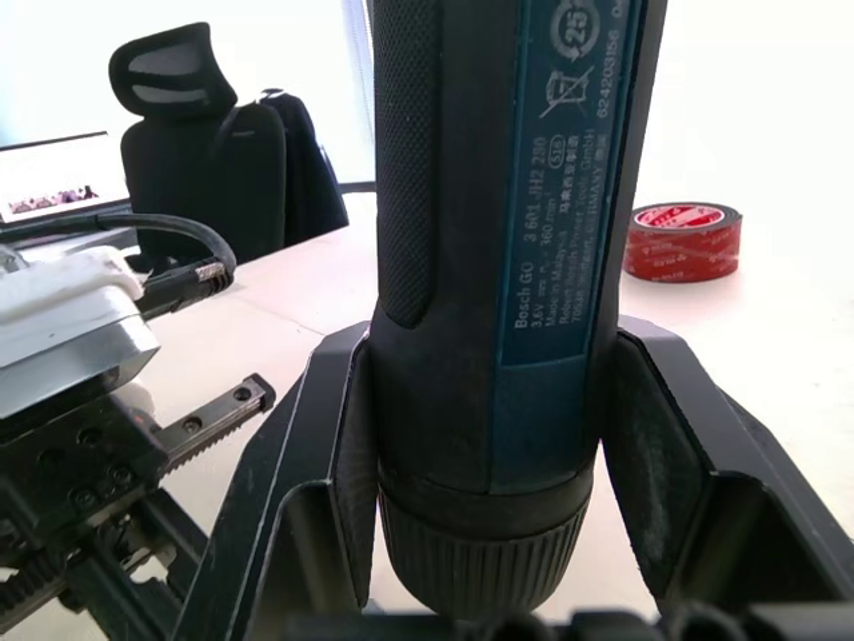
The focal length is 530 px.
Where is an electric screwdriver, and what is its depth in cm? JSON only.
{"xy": [514, 100], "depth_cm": 5.8}
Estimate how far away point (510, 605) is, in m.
0.088
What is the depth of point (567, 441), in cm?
7.6
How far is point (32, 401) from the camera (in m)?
0.102
